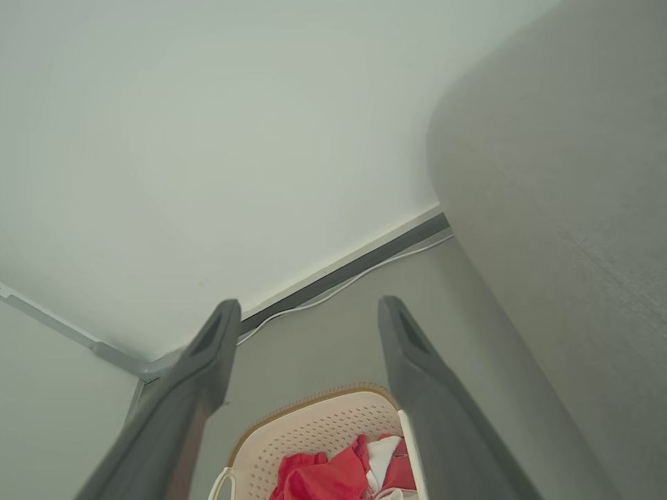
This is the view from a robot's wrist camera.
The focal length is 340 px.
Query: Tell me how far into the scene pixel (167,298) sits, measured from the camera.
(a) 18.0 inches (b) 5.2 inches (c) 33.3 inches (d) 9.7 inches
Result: c
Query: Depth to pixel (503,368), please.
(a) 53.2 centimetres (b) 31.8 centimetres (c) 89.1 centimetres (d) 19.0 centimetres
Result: a
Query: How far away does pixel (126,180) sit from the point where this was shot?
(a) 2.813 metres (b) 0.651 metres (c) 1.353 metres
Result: b
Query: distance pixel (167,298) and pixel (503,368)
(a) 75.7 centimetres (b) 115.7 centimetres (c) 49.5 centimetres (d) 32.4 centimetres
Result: a
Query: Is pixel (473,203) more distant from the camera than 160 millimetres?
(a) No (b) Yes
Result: b
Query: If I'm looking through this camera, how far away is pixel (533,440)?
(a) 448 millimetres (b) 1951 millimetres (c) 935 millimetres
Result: a
